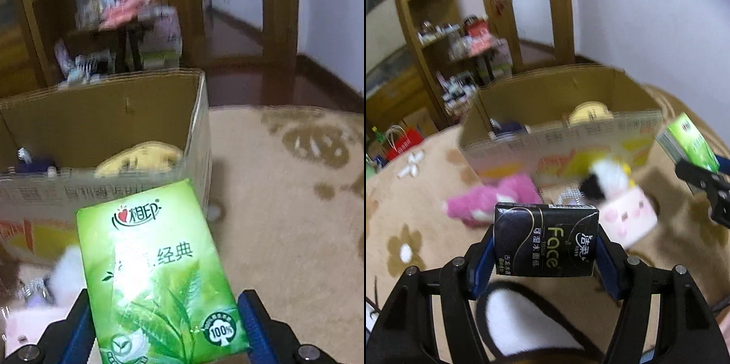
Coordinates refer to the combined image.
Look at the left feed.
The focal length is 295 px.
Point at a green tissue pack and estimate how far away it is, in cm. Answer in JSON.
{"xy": [161, 285], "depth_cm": 10.2}
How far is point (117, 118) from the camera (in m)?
0.285
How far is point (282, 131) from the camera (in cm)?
35.2
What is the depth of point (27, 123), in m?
0.301
